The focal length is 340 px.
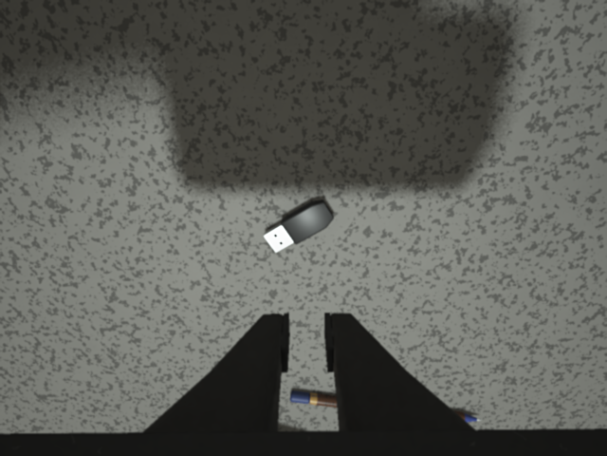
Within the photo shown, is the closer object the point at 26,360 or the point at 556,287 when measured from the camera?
the point at 556,287

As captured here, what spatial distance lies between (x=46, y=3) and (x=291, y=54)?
10.7cm

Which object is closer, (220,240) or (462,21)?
(462,21)

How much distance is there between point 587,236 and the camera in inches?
7.33

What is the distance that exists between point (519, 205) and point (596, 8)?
8.8 cm

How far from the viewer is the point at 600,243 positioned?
0.188 m

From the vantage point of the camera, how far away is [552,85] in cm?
15.7

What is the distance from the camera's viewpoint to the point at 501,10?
0.145 metres

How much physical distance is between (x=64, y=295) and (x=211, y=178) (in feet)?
0.406

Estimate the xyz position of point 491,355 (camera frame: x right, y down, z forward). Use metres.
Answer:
(0.121, 0.082, 0.221)

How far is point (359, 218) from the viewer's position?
0.607 ft

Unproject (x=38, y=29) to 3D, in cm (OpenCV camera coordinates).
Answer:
(-11.7, -8.7, 15.2)

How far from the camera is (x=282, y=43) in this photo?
0.152 m

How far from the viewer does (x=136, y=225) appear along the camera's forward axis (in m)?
0.190

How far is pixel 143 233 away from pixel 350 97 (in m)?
0.132

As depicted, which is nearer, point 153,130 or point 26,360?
point 153,130

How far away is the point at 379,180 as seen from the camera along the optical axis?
176mm

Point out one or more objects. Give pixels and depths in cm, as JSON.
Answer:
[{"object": "plug", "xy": [300, 225], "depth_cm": 18.0}]
